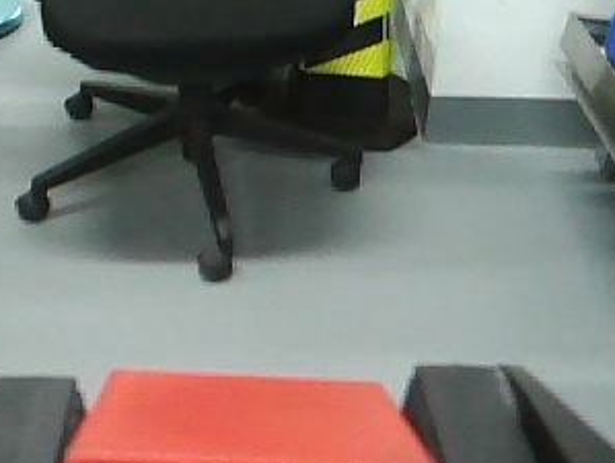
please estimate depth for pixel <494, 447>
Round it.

About 10 centimetres.

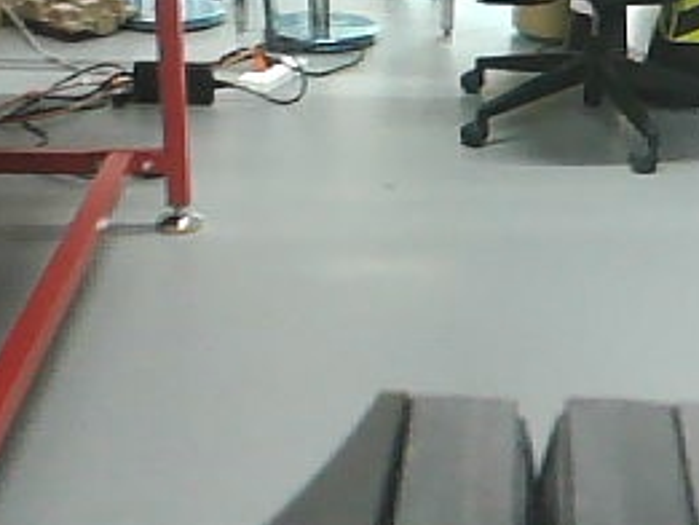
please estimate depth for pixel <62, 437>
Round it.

About 185 centimetres.

